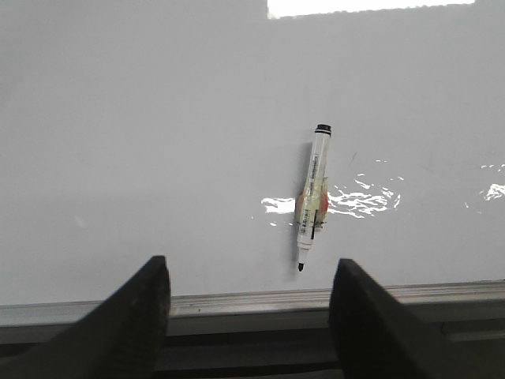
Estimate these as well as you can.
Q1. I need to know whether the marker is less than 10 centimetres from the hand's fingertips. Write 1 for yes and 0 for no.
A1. 0

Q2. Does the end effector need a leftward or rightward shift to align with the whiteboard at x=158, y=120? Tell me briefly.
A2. The whiteboard? left.

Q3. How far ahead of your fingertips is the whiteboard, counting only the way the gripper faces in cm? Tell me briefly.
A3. It's 27.8 centimetres.

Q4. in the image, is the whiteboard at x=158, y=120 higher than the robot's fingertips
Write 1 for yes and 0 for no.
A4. 1.

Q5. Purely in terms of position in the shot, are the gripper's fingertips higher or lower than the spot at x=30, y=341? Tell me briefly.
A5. In the shot, the gripper's fingertips appear higher than the spot at x=30, y=341.

